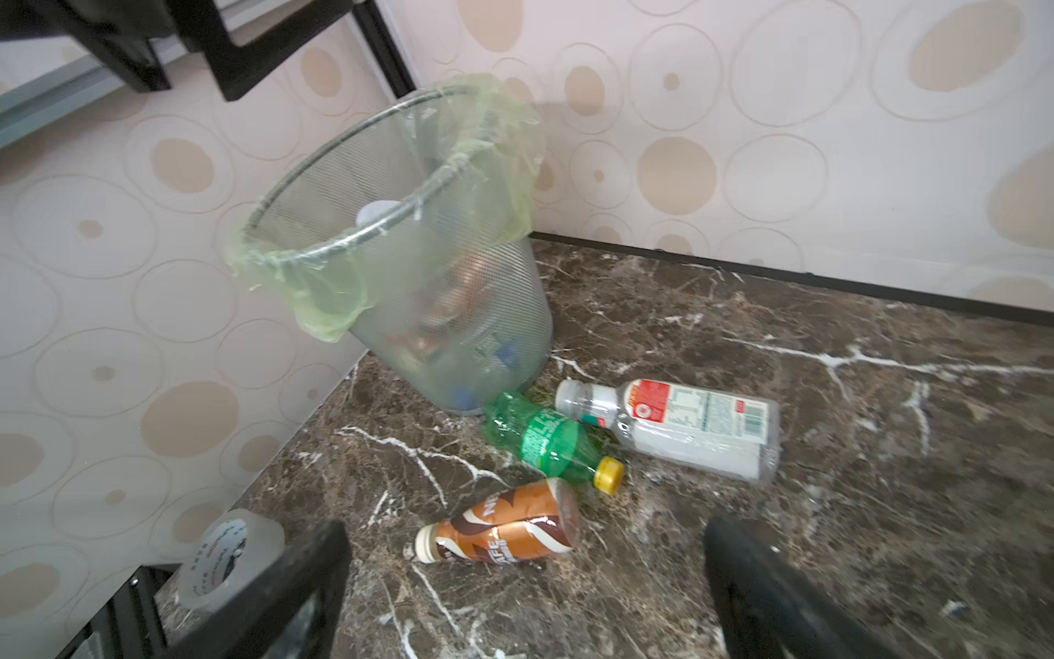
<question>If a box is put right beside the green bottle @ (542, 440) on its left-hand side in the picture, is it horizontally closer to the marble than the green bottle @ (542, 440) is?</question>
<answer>no</answer>
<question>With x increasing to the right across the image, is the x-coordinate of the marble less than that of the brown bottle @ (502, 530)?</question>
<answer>no</answer>
